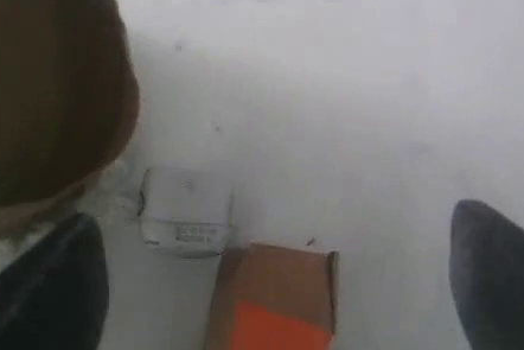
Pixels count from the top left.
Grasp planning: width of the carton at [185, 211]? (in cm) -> 4.7 centimetres
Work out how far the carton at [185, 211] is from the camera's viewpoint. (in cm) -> 30.7 centimetres
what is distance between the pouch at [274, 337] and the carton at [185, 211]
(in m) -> 0.079 metres
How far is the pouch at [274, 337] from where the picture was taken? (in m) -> 0.264 metres
